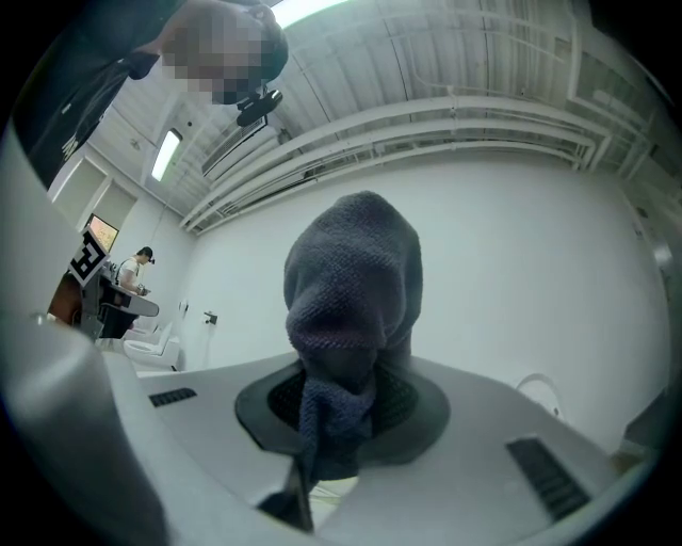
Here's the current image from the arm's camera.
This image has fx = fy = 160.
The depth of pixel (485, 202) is 31.9 in.
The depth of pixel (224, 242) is 76.8 in.
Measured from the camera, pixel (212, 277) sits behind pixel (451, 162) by 27.1 in.
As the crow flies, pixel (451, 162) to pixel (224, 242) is 109.5 in.
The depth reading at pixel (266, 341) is 40.5 in.
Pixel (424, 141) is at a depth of 41.0 in.
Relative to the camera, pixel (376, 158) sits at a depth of 46.4 in.
